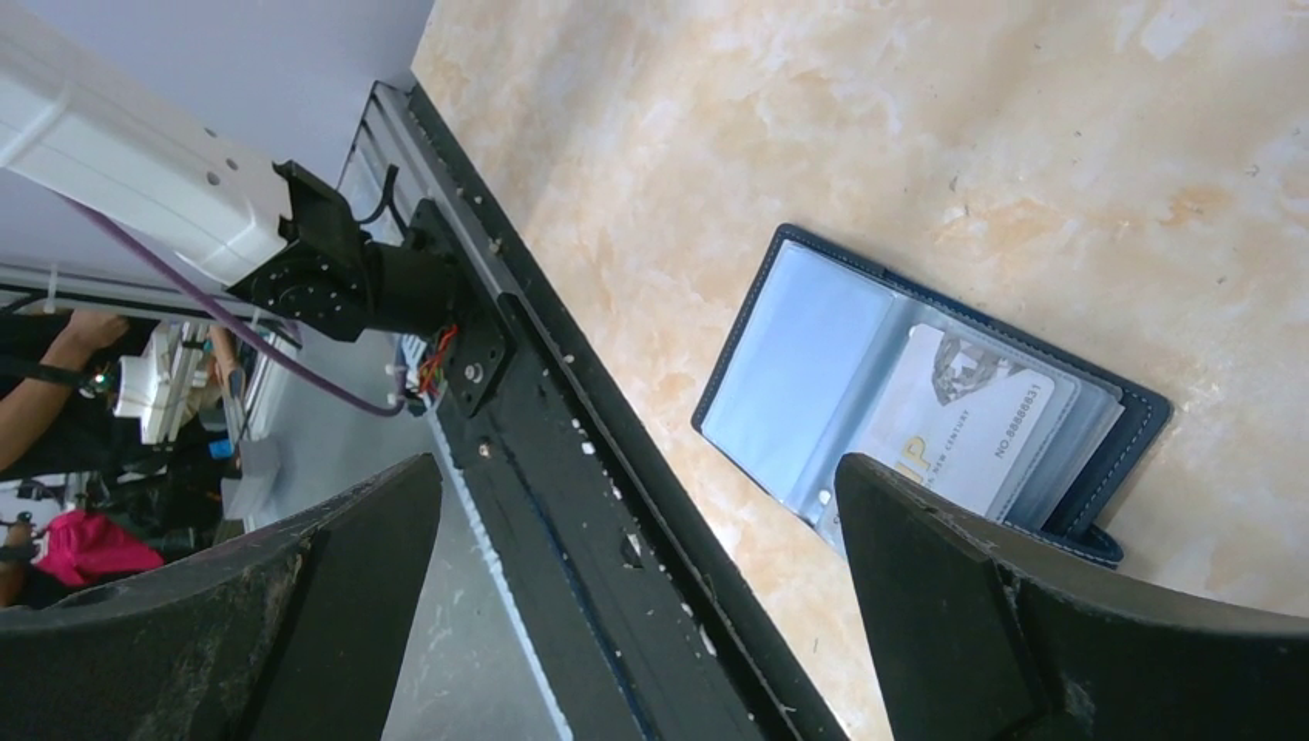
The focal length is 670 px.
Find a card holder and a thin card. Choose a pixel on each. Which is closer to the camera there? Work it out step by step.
Card holder: at (783, 408), depth: about 27.7 cm
Thin card: at (960, 405), depth: about 22.2 cm
Comparison: 22.2 < 27.7
Closer to the camera: thin card
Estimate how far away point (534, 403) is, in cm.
42.0
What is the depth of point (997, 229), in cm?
23.0
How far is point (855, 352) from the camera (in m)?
0.26
